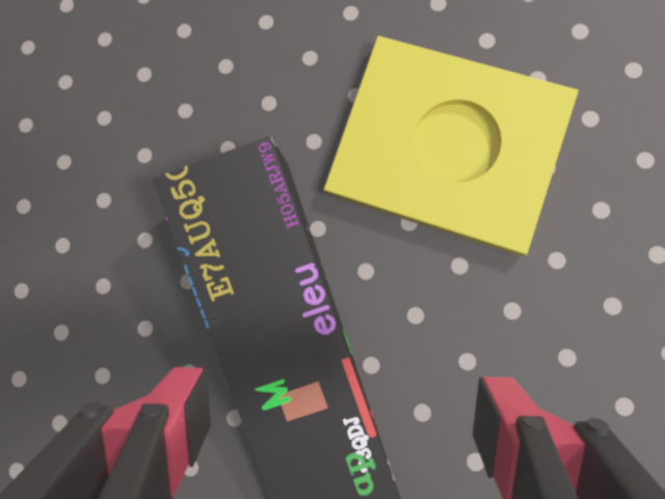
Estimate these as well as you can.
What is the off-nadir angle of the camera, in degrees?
about 9°

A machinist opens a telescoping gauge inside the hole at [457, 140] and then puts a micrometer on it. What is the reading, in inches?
about 1.7 in

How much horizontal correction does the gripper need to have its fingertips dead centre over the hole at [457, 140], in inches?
about 4.7 in

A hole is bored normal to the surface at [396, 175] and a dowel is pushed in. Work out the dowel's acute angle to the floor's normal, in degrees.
about 0°

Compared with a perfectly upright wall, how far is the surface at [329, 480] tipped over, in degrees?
about 79°

